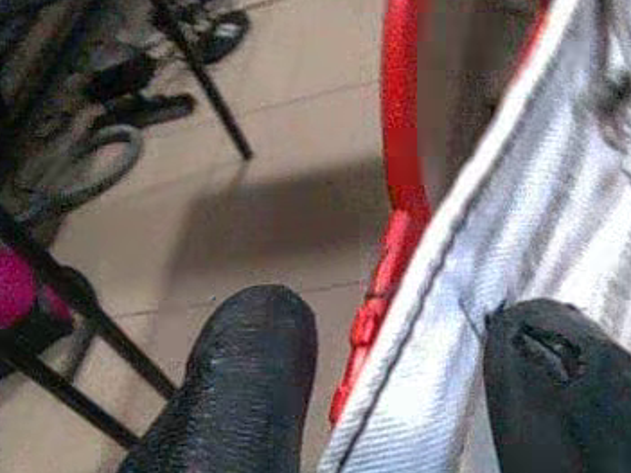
I'd like to know the distance between the surface at x=500, y=459 and the surface at x=382, y=457.
1.4 cm
Depth to the surface at x=391, y=412, please.
Options: 1.9 cm | 8.5 cm | 4.1 cm
8.5 cm
Distance of the surface at x=534, y=87 relative to the surface at x=457, y=303?
Options: 4.3 cm | 17.3 cm | 8.6 cm | 34.9 cm
4.3 cm
The surface at x=382, y=457 is how far from the camera?
Options: 8.3 cm | 4.6 cm
8.3 cm
Estimate the camera's range to the surface at x=500, y=459.
Options: 8.5 cm | 4.2 cm
8.5 cm
